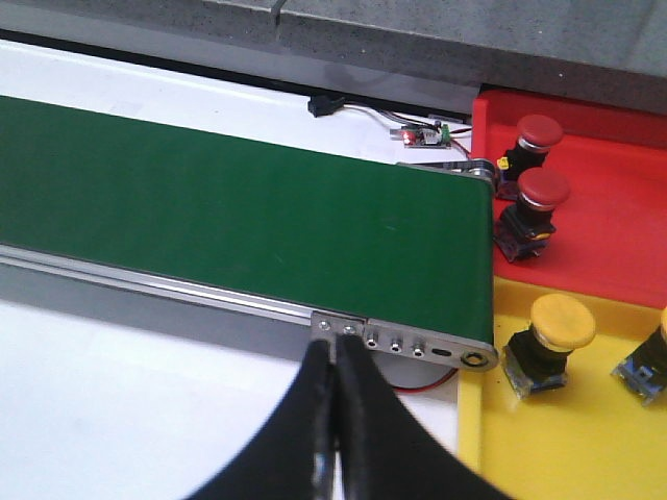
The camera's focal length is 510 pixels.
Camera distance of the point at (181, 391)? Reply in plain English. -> The camera is 34.9cm from the point at (181, 391).
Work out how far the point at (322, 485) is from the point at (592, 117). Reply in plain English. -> 55.2cm or so.
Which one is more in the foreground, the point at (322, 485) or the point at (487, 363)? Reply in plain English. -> Going with the point at (322, 485).
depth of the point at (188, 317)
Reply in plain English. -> Maybe 38.7cm.
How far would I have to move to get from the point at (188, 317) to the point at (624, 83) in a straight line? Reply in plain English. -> That's roughly 44.5cm.
